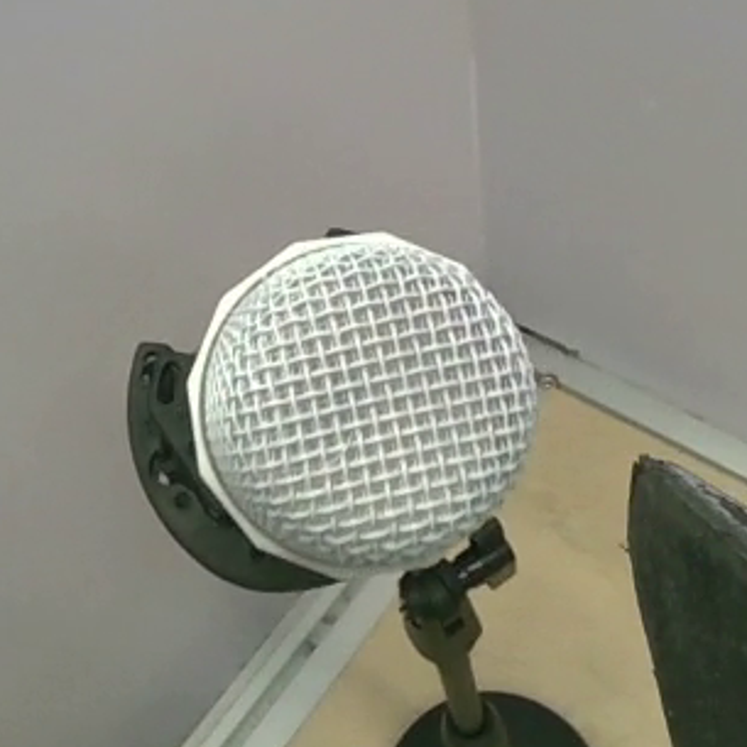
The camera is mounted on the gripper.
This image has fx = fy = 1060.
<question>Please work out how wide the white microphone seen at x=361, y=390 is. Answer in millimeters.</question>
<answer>approx. 43 millimetres</answer>
